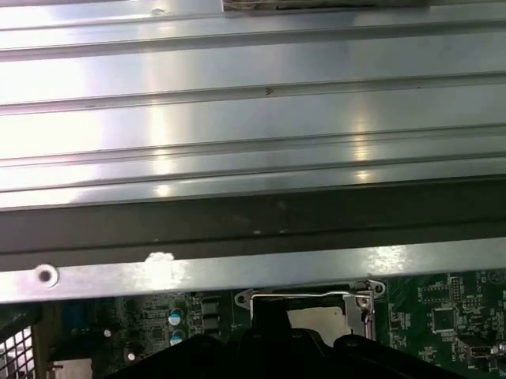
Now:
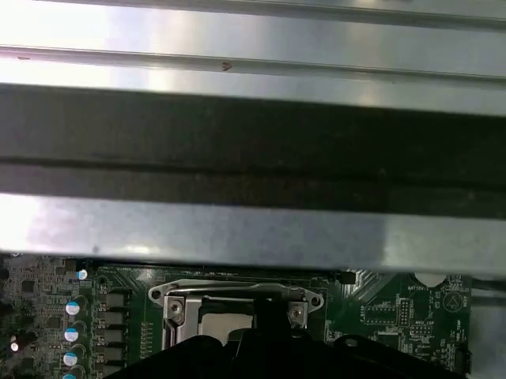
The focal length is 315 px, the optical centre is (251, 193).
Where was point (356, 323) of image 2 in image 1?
[415, 303]
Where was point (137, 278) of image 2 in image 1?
hidden
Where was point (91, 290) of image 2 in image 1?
[185, 302]
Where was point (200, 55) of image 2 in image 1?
[247, 85]
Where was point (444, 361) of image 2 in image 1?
[495, 327]
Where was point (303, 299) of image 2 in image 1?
[369, 288]
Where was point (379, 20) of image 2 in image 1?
[402, 33]
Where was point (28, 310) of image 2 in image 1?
[134, 325]
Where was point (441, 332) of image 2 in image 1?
[490, 302]
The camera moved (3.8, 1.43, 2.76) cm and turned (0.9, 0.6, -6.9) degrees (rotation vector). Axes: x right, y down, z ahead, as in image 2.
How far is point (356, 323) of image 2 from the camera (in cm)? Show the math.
Same point in image 1: (415, 303)
Lens distortion: small
Without the rotation = (415, 303) rotated by (-0.9, -0.6, 6.9) degrees = (397, 327)
Disparity in x = 397 - 356 = 41 px
Pixels from centre = 397 - 251 = 146 px
Depth = (focal length × move right - pixels from centre × move ahead) / disparity = (315 × 3.8 - 146 × 2.76) / 41 = (1197 - 402.96) / 41 = 794.04 / 41 = 19.4 cm
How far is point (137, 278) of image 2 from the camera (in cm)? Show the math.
Same point in image 1: hidden, so can't triangulate
Depth ≈ 18.3 cm
